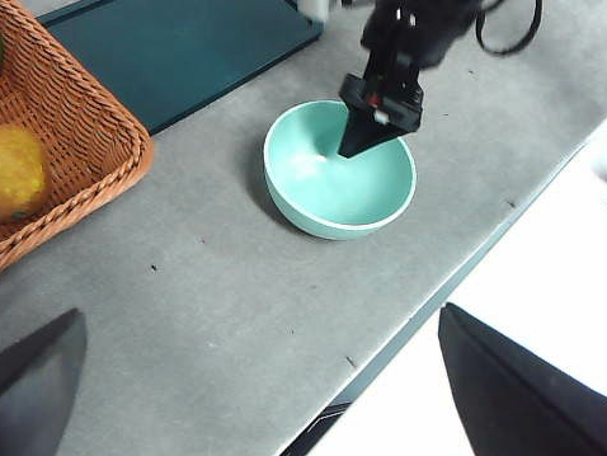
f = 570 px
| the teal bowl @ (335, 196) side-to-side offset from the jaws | Right by 59 millimeters. |
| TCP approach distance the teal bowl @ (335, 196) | 345 millimeters. |
